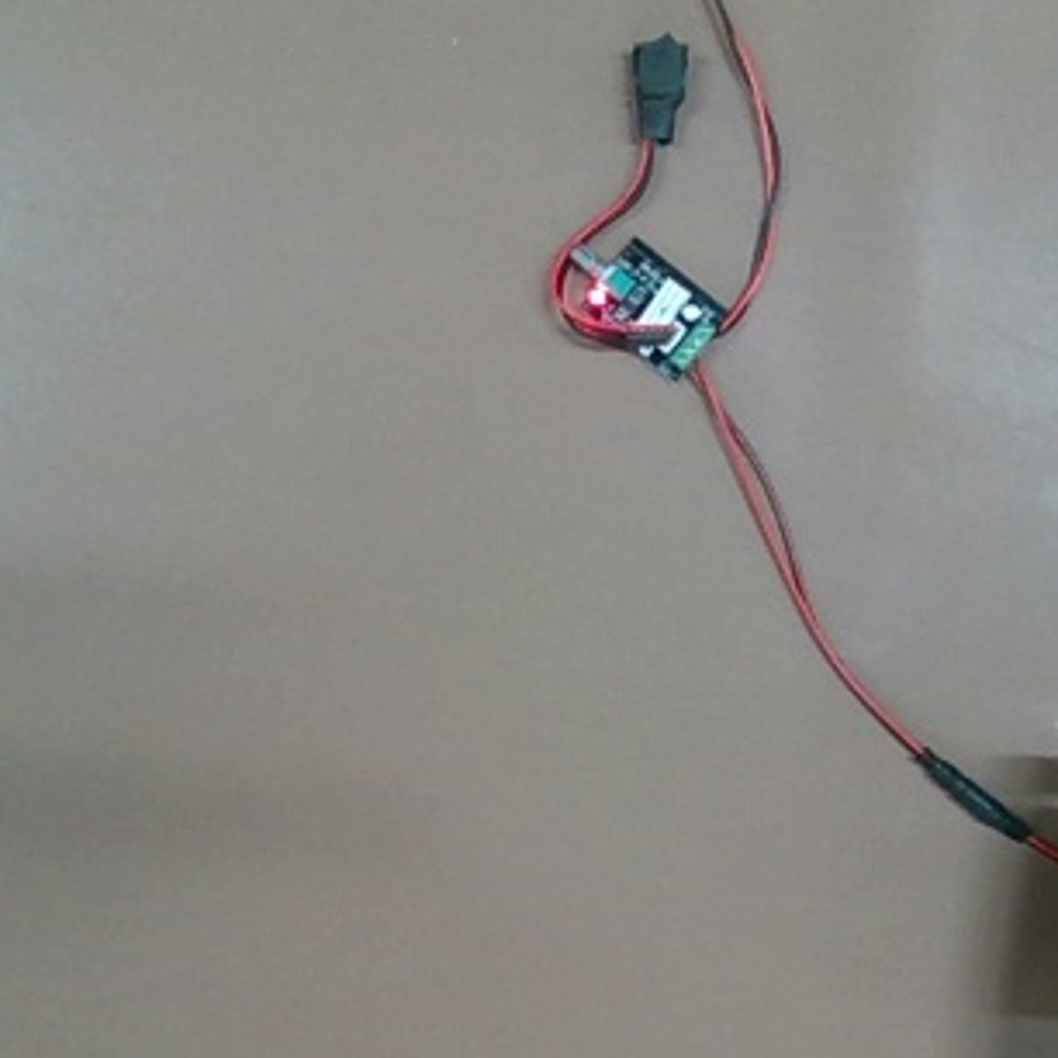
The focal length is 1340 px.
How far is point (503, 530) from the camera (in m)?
0.556
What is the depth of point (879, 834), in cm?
58.0
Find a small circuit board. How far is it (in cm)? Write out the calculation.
Position in the image: (634, 292)
Edges: (607, 267), (701, 348)
Span in pixels = sqrt((701 - 607)**2 + (348 - 267)**2) = 124 px
Actual span ~ 4.9 cm
Distance from the camera = focal length * actual span / span in pixels = 1340 * 4.9 / 124 = 53.0 cm
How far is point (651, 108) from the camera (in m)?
0.519
